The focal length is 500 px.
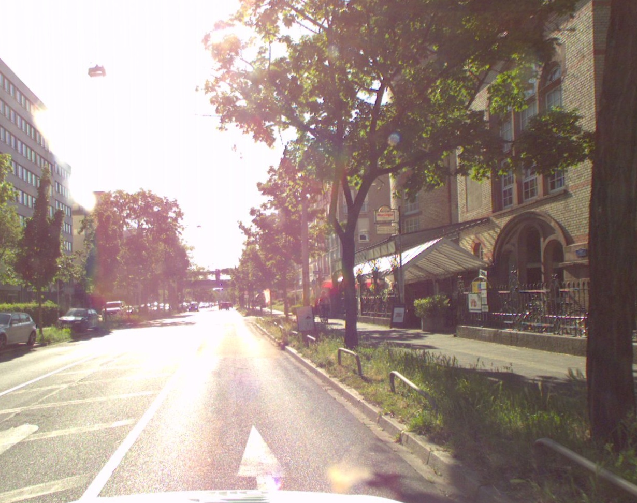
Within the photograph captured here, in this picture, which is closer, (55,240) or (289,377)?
(289,377)

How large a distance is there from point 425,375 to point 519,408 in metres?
2.44

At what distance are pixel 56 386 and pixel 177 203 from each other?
152 ft

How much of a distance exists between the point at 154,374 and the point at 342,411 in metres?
4.99

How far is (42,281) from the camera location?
2171 cm

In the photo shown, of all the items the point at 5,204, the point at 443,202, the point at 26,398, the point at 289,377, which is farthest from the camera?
the point at 443,202

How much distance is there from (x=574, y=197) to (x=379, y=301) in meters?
8.95

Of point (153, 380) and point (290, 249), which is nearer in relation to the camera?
point (153, 380)

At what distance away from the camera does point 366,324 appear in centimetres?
2478

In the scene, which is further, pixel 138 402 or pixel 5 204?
pixel 5 204

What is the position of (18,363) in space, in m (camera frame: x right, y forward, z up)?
(-8.70, 12.98, -3.15)

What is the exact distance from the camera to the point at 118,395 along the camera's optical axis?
7.74m

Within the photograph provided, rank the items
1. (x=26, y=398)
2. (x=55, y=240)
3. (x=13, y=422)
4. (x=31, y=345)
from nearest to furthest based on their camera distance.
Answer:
(x=13, y=422) → (x=26, y=398) → (x=31, y=345) → (x=55, y=240)

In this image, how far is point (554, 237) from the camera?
18.8 meters

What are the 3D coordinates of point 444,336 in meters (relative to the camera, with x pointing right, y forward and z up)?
(3.68, 16.33, -2.64)

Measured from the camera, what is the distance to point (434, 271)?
1082 inches

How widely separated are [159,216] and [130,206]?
371cm

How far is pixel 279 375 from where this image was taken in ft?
35.4

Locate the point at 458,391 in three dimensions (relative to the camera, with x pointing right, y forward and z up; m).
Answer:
(1.57, 6.19, -1.64)

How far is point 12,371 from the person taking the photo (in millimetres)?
10832

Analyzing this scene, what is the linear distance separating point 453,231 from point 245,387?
61.4 ft

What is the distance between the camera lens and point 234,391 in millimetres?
8487

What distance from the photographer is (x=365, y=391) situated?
7750 mm
